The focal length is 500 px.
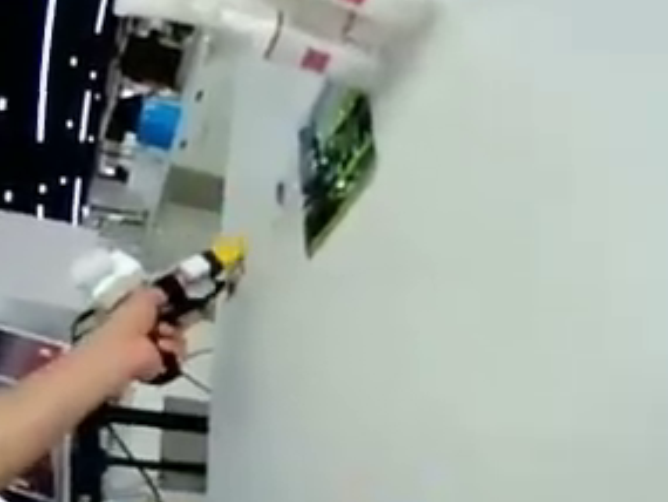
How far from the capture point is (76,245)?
4.312 meters

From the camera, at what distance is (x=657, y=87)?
0.128 metres

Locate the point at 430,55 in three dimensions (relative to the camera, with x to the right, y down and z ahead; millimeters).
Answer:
(58, -115, 269)

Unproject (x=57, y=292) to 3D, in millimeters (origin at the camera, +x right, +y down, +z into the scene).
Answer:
(-2563, 339, 4045)

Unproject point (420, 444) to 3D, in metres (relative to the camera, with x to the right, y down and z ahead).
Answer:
(0.040, 0.084, 0.203)

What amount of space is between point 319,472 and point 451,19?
0.919 ft

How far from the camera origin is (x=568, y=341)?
14.8 centimetres

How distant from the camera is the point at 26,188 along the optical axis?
190.61 inches

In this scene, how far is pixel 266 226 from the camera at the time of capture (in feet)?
1.702

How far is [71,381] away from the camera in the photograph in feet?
1.284

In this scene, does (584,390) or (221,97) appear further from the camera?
(221,97)

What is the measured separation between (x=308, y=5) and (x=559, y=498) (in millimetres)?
287

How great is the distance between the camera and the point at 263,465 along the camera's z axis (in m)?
0.370

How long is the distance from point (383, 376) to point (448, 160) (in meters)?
0.114

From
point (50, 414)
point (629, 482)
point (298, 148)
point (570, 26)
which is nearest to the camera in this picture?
point (629, 482)

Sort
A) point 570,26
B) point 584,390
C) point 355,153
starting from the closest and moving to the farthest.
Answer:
point 584,390
point 570,26
point 355,153

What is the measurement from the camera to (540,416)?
149 millimetres

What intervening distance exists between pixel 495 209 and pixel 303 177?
0.837ft

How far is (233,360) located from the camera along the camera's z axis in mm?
533

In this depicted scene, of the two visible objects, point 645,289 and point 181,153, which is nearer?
point 645,289

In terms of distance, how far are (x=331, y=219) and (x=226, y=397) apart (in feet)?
0.913

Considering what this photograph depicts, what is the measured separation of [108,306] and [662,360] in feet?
1.590

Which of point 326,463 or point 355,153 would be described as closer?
point 326,463
